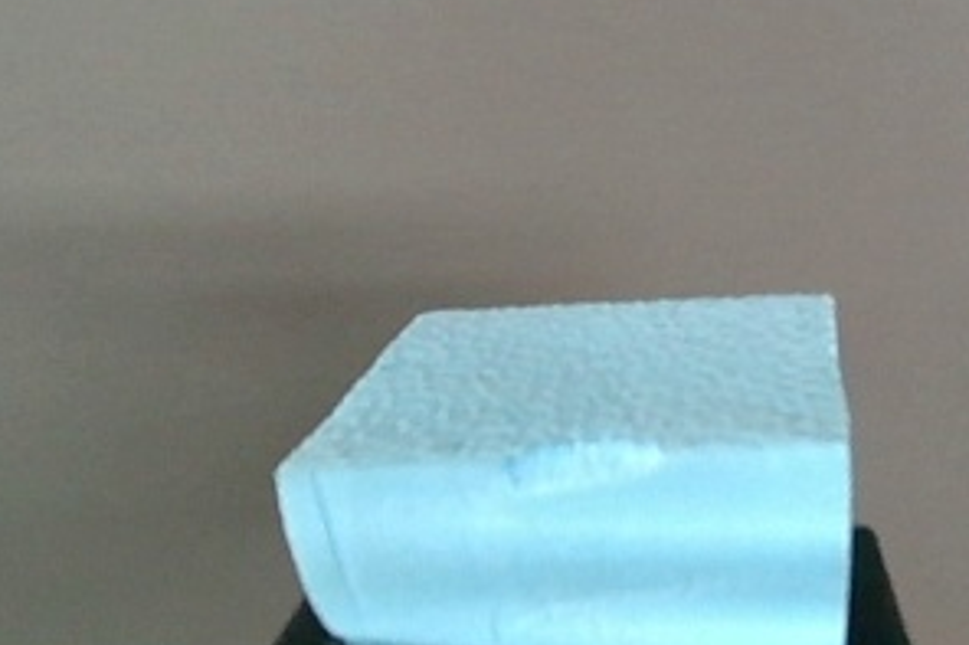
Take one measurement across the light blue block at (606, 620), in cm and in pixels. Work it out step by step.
Physical span ≈ 5.5 cm
Edges: (325, 620), (842, 620)
Span in the image = 842 − 325 = 517 px
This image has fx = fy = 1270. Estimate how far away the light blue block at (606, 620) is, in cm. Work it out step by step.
Distance from the camera = focal length × physical span / span in the image = 1270 × 5.5 / 517 = 13.5 cm
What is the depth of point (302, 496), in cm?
13.3
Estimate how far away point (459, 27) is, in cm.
38.3
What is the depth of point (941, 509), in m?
0.412
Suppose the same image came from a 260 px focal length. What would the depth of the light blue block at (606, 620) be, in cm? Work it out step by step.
Distance from the camera = focal length × physical span / span in the image = 260 × 5.5 / 517 = 2.8 cm
